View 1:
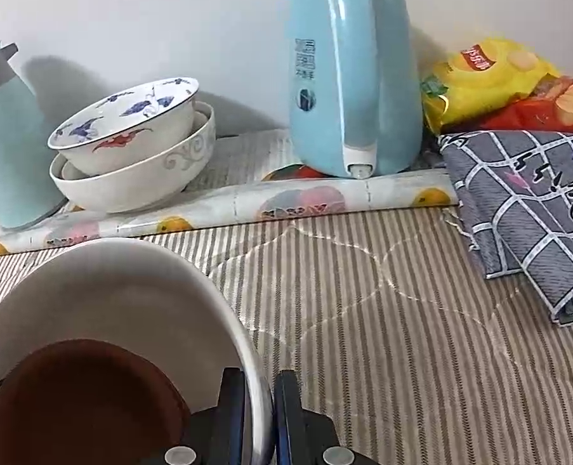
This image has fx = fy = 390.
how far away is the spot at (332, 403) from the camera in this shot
237 mm.
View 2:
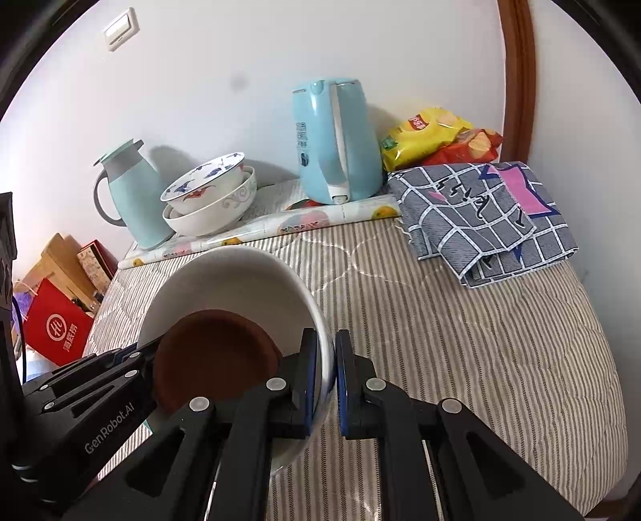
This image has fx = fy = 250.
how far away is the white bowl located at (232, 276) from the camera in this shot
138 mm.
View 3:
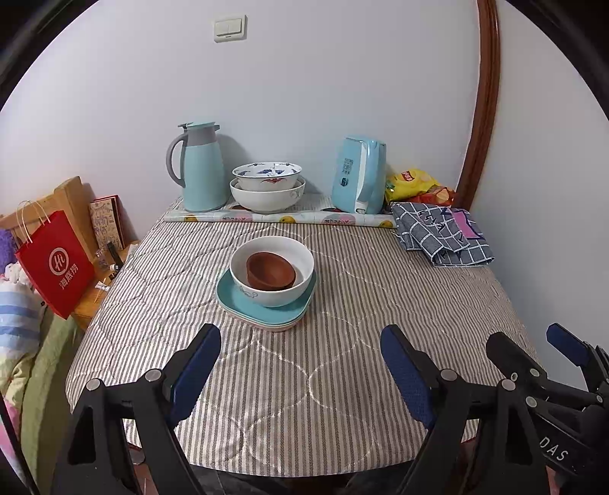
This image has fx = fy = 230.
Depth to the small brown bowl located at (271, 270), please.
350 mm.
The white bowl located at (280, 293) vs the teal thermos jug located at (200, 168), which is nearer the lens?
The white bowl.
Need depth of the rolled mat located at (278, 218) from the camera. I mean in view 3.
544 mm.
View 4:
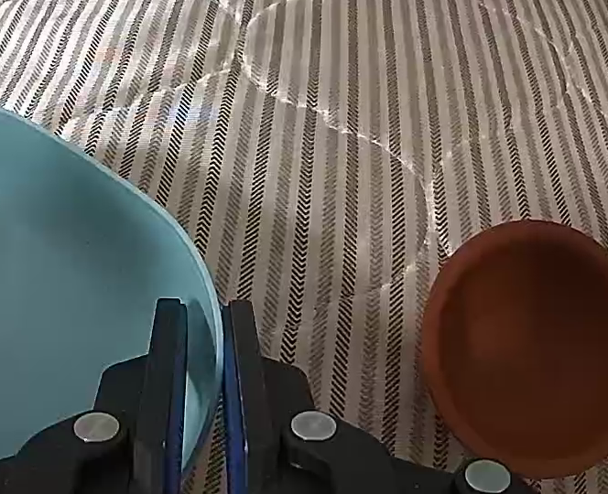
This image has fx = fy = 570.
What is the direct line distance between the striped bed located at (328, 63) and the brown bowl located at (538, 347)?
134 mm.
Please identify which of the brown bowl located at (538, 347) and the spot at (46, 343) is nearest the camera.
The spot at (46, 343).
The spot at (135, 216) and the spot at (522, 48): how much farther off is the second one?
101 mm.
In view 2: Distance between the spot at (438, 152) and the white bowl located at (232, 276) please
396 mm.
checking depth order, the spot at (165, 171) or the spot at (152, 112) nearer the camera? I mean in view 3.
The spot at (152, 112).
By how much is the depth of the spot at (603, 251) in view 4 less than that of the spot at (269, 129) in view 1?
371 mm.
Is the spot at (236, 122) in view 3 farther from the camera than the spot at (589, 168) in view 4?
Yep.
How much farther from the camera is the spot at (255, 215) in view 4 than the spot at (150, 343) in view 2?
72 mm.
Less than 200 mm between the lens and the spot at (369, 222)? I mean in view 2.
Nope.
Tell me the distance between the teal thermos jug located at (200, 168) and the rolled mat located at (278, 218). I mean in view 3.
241 mm.
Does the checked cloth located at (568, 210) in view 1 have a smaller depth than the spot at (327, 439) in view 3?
Nope.
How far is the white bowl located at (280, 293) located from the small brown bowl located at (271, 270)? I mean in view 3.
65 mm.
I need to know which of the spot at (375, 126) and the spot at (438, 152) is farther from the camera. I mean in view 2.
The spot at (375, 126).
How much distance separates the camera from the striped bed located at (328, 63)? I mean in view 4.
218 mm.
